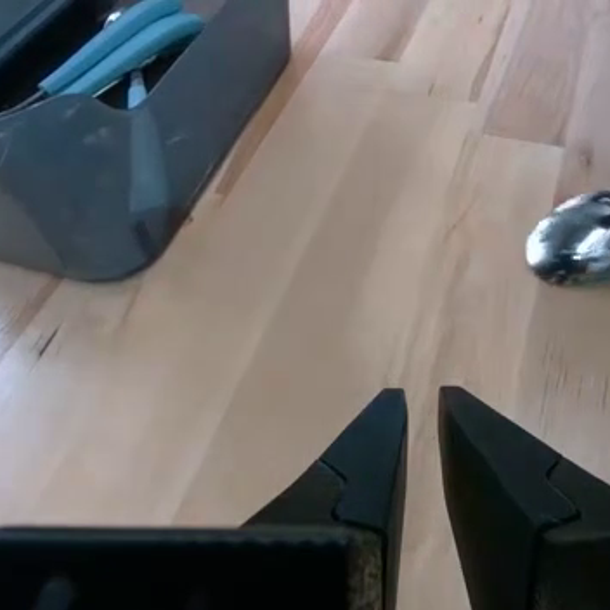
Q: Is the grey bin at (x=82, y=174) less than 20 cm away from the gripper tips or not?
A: yep
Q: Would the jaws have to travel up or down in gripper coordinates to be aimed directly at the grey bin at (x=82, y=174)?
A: up
